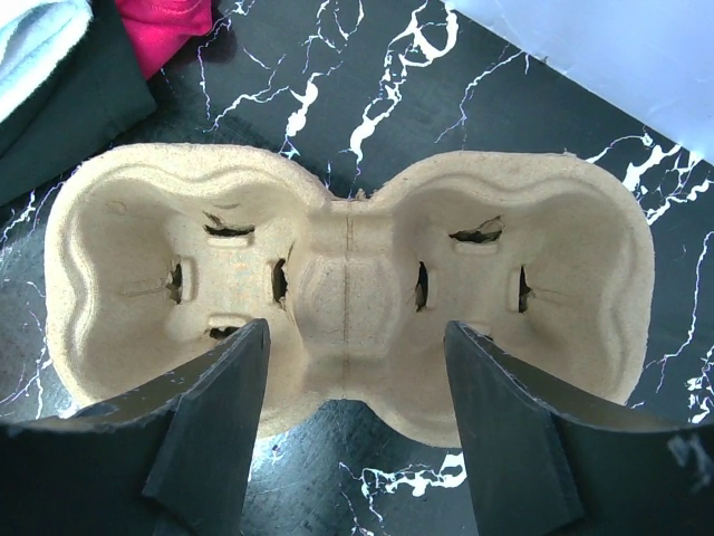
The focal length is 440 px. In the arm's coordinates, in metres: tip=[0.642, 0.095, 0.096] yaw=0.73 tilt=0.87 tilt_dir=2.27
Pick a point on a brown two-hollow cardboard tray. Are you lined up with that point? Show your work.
Brown two-hollow cardboard tray: at (348, 285)
Spot straight below the gripper: (356, 328)
Error right in the image ≈ -0.002 m
Error up in the image ≈ 0.015 m
Image right, in the arm's axes = (cos(yaw), sin(yaw)) = (cos(0.73), sin(0.73)) = (0.745, 0.667)
Image up, in the arm's axes = (-sin(yaw), cos(yaw)) = (-0.667, 0.745)
Move = error right × image right + error up × image up = -0.002 × (0.745, 0.667) + 0.015 × (-0.667, 0.745) = (-0.011, 0.010) m
Goal = tip + move = (0.642, 0.095) + (-0.011, 0.010) = (0.631, 0.105) m
Length of the move = √((-0.011)² + 0.010²) = 0.015 m
Lined up (within 0.02 m)? 0.015 < 0.02, so yes
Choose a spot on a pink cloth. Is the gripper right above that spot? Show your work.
Pink cloth: at (167, 22)
Spot straight below the gripper: (356, 328)
Error right in the image ≈ -0.086 m
Error up in the image ≈ 0.136 m
Image right, in the arm's axes = (cos(yaw), sin(yaw)) = (cos(0.73), sin(0.73)) = (0.745, 0.667)
Image up, in the arm's axes = (-sin(yaw), cos(yaw)) = (-0.667, 0.745)
Move = error right × image right + error up × image up = -0.086 × (0.745, 0.667) + 0.136 × (-0.667, 0.745) = (-0.155, 0.044) m
Goal = tip + move = (0.642, 0.095) + (-0.155, 0.044) = (0.487, 0.139) m
Length of the move = √((-0.155)² + 0.044²) = 0.161 m
Lined up (within 0.02 m)? 0.161 ≥ 0.02, so no
